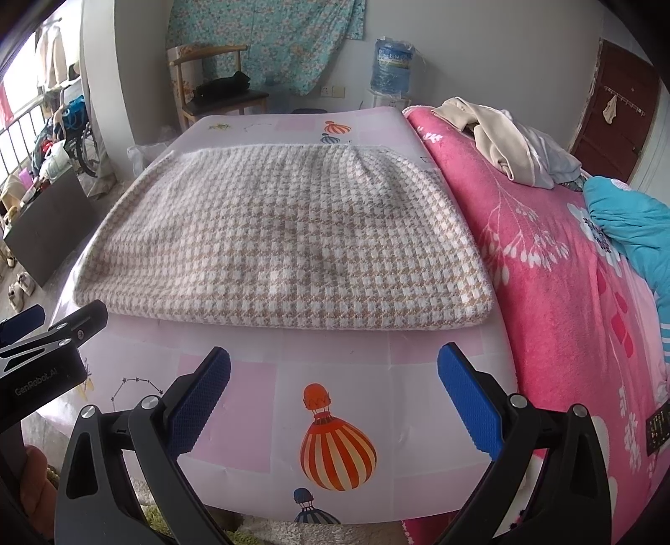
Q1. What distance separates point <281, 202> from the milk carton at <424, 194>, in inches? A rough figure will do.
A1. This photo doesn't show any milk carton.

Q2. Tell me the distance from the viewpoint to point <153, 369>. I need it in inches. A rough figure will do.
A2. Point <153, 369> appears at a camera distance of 8 in.

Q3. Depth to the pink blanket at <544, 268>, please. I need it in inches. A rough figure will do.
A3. The camera is separated from the pink blanket at <544, 268> by 10 in.

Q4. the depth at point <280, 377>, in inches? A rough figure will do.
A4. Along the camera's viewing axis, point <280, 377> is 8 in out.

